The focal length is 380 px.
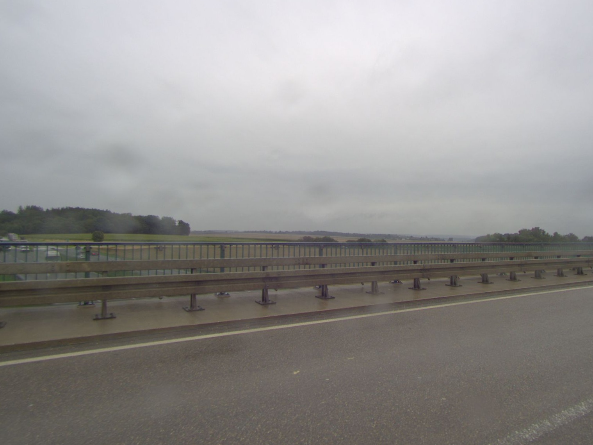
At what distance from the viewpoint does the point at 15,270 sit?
534 centimetres

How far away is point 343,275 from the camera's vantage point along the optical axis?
7722mm

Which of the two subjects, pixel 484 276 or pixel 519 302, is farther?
pixel 484 276

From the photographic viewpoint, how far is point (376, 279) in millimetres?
9820

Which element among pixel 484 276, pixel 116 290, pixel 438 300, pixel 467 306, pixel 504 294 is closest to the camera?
pixel 116 290

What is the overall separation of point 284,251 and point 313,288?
1.02 m

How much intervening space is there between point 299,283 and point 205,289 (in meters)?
1.78

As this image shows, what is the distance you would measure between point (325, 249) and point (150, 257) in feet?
12.5

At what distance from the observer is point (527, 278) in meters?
10.4

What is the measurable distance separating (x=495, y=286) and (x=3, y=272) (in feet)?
32.0

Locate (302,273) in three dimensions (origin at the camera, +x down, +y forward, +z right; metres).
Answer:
(0.93, 7.30, 0.11)

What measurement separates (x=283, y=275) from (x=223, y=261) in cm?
115

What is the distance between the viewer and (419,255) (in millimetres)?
9172

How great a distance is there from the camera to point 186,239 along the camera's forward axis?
7.41 meters

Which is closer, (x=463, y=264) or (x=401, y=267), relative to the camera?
(x=401, y=267)

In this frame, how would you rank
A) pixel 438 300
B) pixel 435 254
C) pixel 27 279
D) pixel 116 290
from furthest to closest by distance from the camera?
pixel 435 254, pixel 438 300, pixel 116 290, pixel 27 279

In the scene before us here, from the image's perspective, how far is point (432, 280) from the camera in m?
9.78

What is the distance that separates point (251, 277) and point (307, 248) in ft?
6.96

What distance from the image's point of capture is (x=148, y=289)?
5.91m

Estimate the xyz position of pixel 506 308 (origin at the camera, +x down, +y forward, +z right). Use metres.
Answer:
(1.52, 6.89, 3.85)

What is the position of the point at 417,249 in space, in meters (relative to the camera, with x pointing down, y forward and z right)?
(0.72, 10.37, 3.29)

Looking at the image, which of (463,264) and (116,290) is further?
(463,264)

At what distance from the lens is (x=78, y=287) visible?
5535mm
